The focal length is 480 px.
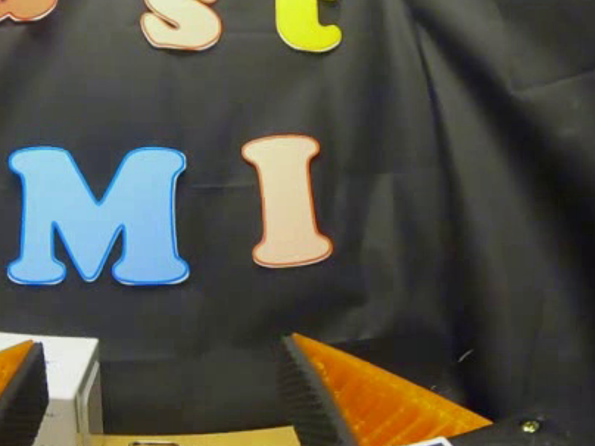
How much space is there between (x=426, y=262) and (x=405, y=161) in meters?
0.25

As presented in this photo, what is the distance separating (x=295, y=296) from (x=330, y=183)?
0.27 metres

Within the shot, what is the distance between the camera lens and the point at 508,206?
0.86 metres

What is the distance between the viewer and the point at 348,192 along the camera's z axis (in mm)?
989

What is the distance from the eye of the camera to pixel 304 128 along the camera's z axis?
0.98 meters

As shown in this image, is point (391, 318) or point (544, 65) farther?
point (391, 318)

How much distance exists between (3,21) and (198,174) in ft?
1.87

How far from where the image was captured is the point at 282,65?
98.4 centimetres

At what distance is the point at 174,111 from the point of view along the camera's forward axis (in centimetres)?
89.0

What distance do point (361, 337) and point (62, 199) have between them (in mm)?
667

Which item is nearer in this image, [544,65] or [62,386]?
[62,386]

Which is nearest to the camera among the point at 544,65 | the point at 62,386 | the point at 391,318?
the point at 62,386

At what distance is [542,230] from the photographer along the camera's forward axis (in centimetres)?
80.1

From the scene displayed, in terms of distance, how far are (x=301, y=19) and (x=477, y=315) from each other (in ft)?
2.72

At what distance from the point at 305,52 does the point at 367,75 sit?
0.15 m

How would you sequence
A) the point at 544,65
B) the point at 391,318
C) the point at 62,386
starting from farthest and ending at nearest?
the point at 391,318, the point at 544,65, the point at 62,386

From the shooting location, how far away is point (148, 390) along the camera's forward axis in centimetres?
81.6

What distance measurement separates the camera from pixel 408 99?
1027mm

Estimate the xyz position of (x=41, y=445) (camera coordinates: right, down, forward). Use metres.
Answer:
(-0.258, 0.303, 0.427)

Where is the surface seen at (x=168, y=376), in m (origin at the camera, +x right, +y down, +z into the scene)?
(-0.222, 0.336, 0.833)

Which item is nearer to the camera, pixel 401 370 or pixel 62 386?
pixel 62 386

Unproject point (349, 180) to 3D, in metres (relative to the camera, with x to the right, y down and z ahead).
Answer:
(0.112, -0.098, 0.993)

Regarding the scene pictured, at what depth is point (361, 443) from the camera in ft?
0.34
